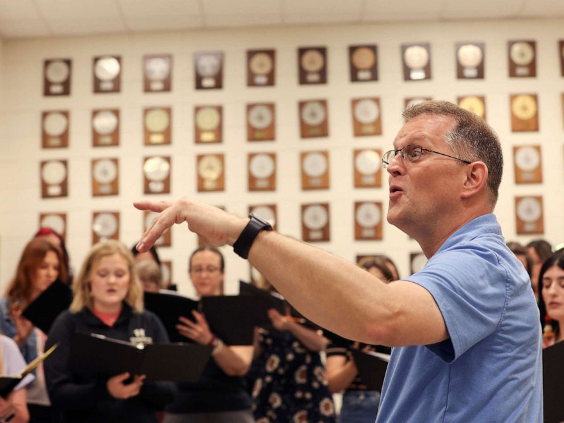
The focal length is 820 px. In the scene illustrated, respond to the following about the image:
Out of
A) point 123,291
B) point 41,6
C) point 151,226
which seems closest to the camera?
point 151,226

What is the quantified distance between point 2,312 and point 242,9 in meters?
3.61

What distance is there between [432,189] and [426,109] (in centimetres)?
21

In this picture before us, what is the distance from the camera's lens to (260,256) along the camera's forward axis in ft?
4.70

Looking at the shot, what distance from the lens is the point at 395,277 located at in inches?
192

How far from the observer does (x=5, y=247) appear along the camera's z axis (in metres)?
7.24

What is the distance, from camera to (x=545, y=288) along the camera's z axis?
371 centimetres

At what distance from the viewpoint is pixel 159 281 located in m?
5.39

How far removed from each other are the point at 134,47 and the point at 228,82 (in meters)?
0.92

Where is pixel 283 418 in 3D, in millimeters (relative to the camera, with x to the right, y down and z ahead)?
(11, 1177, 4692)

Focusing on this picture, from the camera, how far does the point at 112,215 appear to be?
23.9 feet

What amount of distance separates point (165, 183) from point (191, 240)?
1.88ft

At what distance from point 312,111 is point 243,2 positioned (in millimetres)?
1107

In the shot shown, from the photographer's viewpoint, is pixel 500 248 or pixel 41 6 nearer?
pixel 500 248

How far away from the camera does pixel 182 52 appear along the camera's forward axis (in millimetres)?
7495

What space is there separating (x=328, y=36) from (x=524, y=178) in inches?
84.7

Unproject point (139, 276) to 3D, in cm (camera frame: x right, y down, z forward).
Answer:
(-92, 42, 534)

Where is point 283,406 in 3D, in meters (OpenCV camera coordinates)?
(0.01, 1.11, 4.71)

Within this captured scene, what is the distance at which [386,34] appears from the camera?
7385 millimetres

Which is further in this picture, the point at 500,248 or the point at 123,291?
the point at 123,291

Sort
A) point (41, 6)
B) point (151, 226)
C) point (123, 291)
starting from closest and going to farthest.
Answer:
point (151, 226)
point (123, 291)
point (41, 6)

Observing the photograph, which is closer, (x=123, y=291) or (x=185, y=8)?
(x=123, y=291)

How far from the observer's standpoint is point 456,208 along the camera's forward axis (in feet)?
5.69
